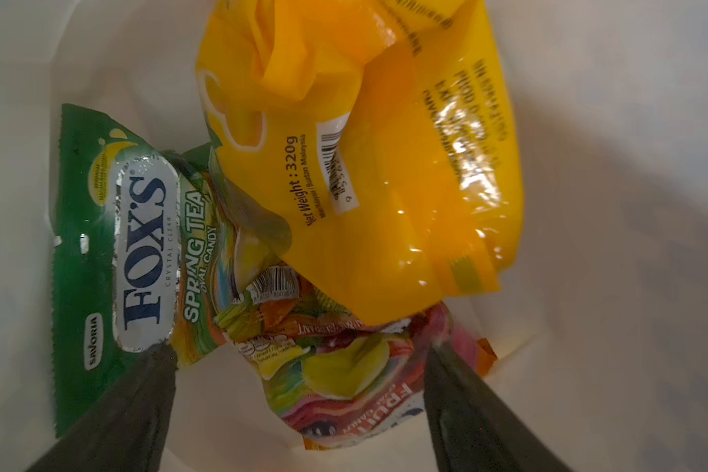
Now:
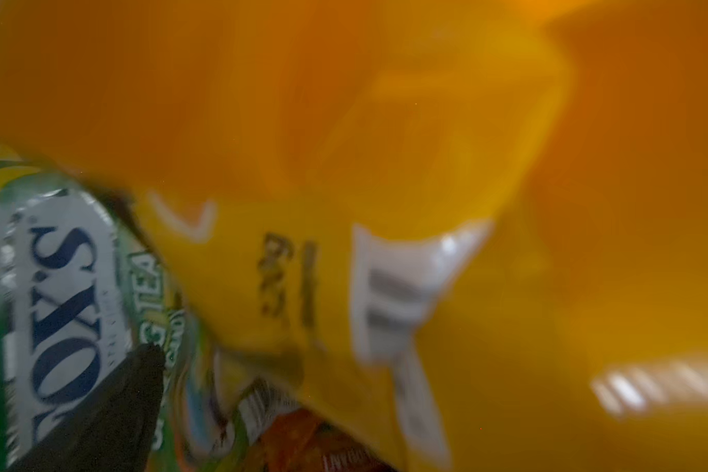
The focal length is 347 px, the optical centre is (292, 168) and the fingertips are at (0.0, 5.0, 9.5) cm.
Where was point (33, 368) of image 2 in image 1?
[126, 260]
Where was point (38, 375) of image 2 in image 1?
[128, 265]
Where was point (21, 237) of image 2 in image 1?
[125, 181]
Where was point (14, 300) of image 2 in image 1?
[119, 217]
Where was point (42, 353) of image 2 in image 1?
[131, 252]
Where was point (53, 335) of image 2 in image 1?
[138, 242]
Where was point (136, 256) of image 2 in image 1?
[190, 193]
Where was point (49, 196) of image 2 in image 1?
[142, 158]
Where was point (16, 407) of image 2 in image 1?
[116, 282]
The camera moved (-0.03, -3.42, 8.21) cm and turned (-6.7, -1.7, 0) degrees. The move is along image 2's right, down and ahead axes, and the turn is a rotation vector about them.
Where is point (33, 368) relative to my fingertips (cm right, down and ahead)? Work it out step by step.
Match in image 1: (126, 260)
Lens distortion: small
Corrected for the turn = (126, 260) rotated by (6.7, 1.7, 0) degrees = (142, 217)
Shift in y = 217 - 368 = -151 px
Pixels from centre = 217 - 168 = 49 px
Depth = (focal length * move down - pixels from centre * move ahead) / shift = (347 * (-3.42) - 49 * 8.21) / (-151) = (-1186.74 - 402.29) / (-151) = -1589.03 / (-151) = 10.5 cm
Right of the camera ≈ -7.9 cm
Down from the camera ≈ 5.7 cm
From the fingertips = (right, down, depth) - fingertips = (-7.9, 5.7, 10.5) - (0.0, 5.0, 9.5) = (-7.9, 0.7, 1.0) cm
Is that point where the fingertips would close? no
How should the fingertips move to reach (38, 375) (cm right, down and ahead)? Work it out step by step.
Match in image 1: (128, 265)
Lens distortion: small
Corrected for the turn = (128, 265) rotated by (6.7, 1.7, 0) degrees = (144, 221)
Shift in y = 221 - 375 = -154 px
Pixels from centre = 221 - 168 = 53 px
Depth = (focal length * move down - pixels from centre * move ahead) / shift = (347 * (-3.42) - 53 * 8.21) / (-154) = (-1186.74 - 435.13) / (-154) = -1621.87 / (-154) = 10.5 cm
Right of the camera ≈ -7.7 cm
Down from the camera ≈ 5.9 cm
From the fingertips = (right, down, depth) - fingertips = (-7.7, 5.9, 10.5) - (0.0, 5.0, 9.5) = (-7.7, 0.9, 1.0) cm
Is that point where the fingertips would close? no
